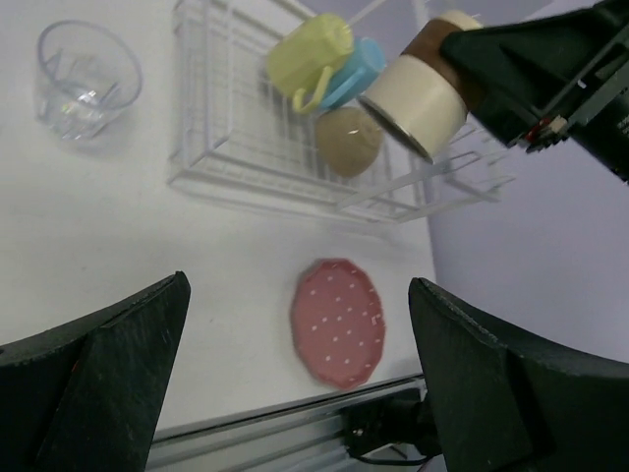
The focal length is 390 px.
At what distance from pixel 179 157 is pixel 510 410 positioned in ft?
1.554

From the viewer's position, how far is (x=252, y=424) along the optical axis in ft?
1.514

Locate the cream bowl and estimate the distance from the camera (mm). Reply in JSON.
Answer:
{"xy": [348, 140], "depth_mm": 575}

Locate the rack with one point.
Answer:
(225,147)

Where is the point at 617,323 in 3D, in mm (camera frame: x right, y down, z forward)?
(517, 143, 645)

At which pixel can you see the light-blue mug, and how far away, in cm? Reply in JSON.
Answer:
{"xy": [356, 71], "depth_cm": 56.0}

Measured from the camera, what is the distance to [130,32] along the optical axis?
468mm

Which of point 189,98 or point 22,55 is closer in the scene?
point 22,55

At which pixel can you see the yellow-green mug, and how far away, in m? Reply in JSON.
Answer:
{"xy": [307, 54], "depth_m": 0.507}

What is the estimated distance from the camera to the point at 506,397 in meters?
0.074

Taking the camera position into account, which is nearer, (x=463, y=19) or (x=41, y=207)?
(x=463, y=19)

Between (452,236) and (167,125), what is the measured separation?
650 mm

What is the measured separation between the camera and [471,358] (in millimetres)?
90

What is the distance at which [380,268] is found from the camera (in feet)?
2.334

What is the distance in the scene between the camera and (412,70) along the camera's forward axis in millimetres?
259

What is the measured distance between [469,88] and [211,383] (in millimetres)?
393

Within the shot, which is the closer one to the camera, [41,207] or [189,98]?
[41,207]

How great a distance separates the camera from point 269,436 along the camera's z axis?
47.3cm

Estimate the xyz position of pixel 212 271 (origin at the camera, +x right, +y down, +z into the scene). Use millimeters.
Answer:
(-124, 41, 474)

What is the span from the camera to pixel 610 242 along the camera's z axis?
66.2 cm

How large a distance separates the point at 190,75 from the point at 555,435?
55.9 centimetres
